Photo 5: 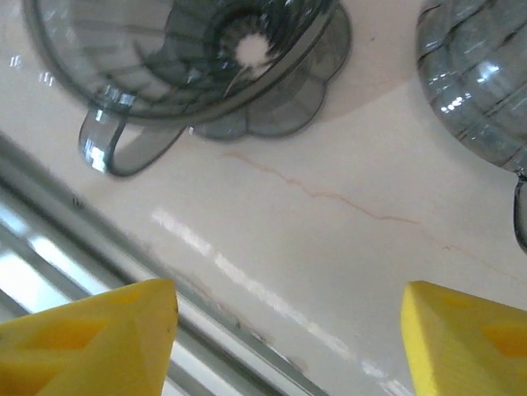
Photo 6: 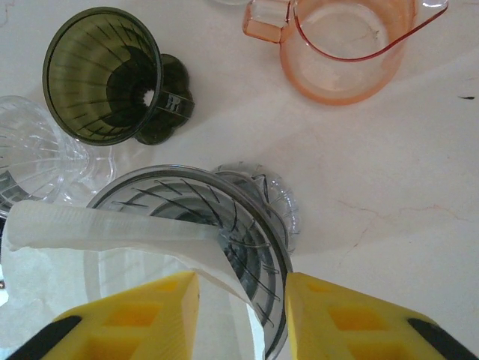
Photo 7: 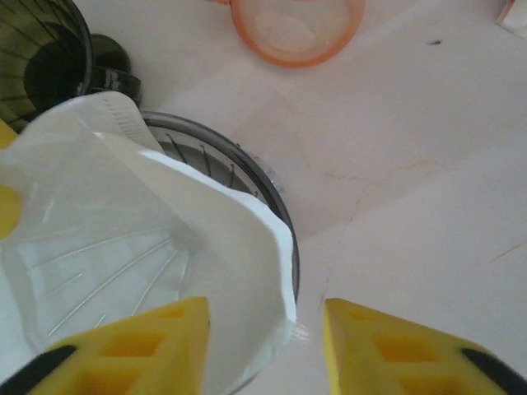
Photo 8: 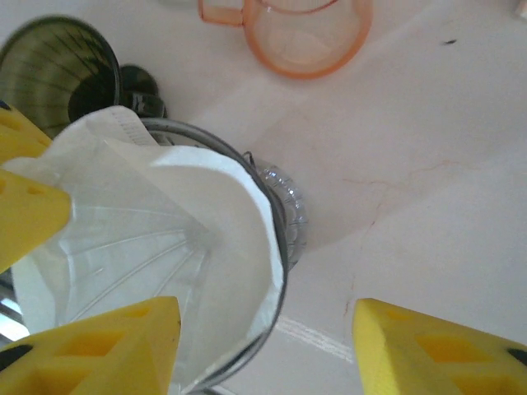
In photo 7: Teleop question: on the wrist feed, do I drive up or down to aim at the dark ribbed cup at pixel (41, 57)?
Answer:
up
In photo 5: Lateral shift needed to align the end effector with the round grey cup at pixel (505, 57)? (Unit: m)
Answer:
right: 0.064
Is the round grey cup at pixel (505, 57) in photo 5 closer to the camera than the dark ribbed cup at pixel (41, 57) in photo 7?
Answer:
yes
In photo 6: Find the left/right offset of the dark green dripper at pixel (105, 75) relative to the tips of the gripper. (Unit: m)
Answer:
left: 0.128
